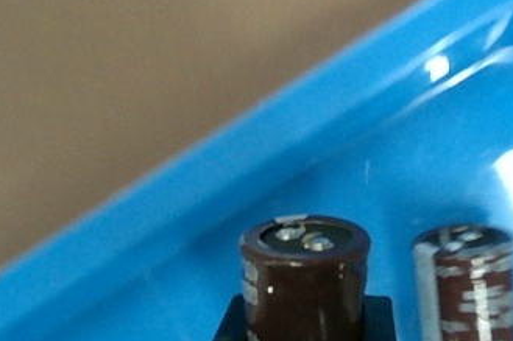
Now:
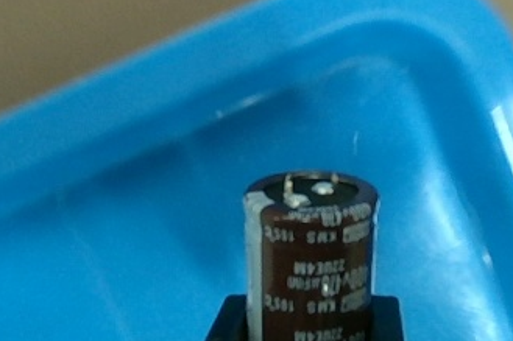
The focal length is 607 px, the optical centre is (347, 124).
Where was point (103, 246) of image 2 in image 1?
hidden
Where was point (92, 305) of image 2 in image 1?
hidden
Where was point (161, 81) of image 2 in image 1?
[327, 100]
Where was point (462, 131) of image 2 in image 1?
out of view
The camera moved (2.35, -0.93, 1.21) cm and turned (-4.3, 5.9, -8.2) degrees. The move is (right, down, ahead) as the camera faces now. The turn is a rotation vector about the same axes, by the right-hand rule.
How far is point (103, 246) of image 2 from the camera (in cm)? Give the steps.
Same point in image 1: hidden, so can't triangulate
Depth ≈ 17.6 cm
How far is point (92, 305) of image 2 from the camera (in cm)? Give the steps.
Same point in image 1: hidden, so can't triangulate
Depth ≈ 18.0 cm
